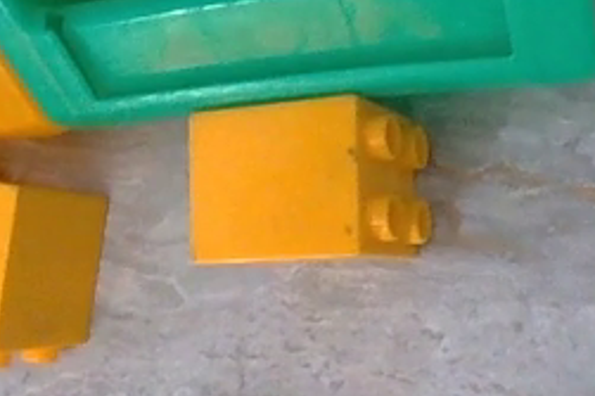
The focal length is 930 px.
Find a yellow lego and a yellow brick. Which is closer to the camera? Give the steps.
Yellow lego: at (292, 179), depth ~ 18.4 cm
Yellow brick: at (3, 257), depth ~ 20.8 cm
Compare the depths: 18.4 < 20.8
Closer: yellow lego
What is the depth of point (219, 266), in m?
0.22
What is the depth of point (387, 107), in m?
0.21
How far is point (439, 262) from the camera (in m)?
0.20
